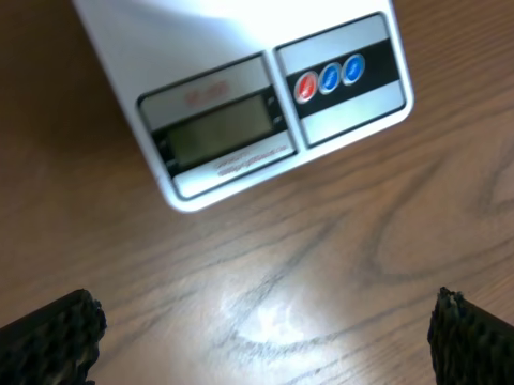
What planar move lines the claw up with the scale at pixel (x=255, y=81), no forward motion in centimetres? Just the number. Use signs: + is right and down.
(-0.7, -4.5)
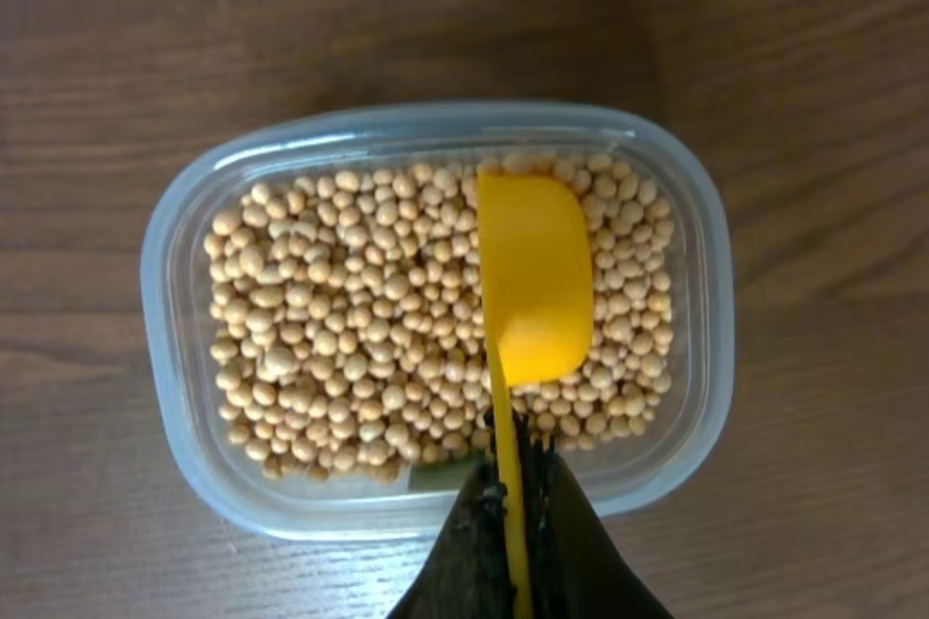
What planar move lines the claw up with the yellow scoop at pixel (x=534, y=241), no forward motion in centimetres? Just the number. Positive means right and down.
(0.8, -2.6)
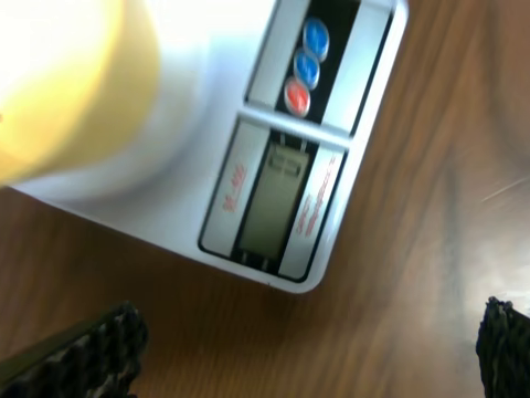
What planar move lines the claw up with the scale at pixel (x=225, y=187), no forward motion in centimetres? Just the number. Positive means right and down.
(-4.2, -0.1)
